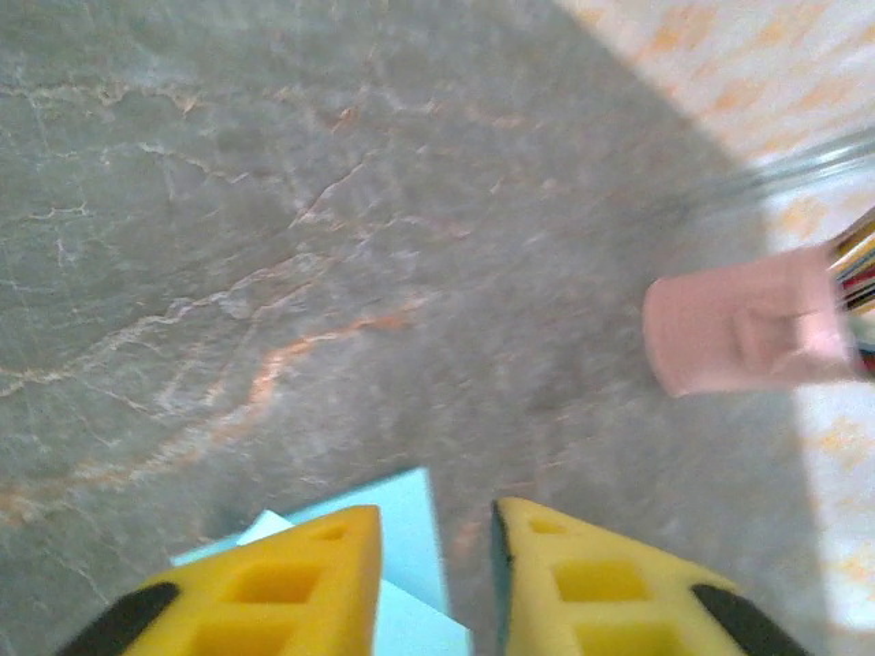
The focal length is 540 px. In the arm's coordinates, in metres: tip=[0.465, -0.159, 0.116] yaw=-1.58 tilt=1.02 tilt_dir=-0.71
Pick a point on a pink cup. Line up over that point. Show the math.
Pink cup: pixel (758, 324)
Going straight down, the gripper lands at: (203, 504)
Offset right in the picture ≈ 0.300 m
Offset up in the picture ≈ 0.095 m
Picture right, in the arm's axes = (cos(yaw), sin(yaw)) = (cos(-1.58), sin(-1.58)) = (-0.009, -1.000)
Picture up, in the arm's axes = (-sin(yaw), cos(yaw)) = (1.000, -0.009)
Move = offset right × picture right + offset up × picture up = 0.300 × (-0.009, -1.000) + 0.095 × (1.000, -0.009) = (0.092, -0.301) m
New position = tip + move = (0.465, -0.159) + (0.092, -0.301) = (0.557, -0.460) m
Distance to move = √(0.092² + (-0.301)²) = 0.315 m
Lined up already (within 0.02 m)? 0.315 ≥ 0.02, so no
